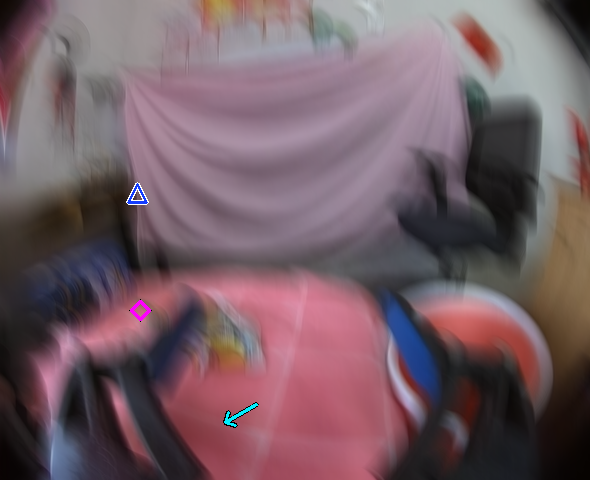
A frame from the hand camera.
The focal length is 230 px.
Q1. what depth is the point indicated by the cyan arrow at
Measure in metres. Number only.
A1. 0.134

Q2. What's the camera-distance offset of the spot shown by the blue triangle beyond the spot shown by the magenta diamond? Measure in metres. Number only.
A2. 0.724

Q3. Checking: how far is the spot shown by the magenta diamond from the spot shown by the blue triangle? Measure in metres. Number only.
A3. 0.999

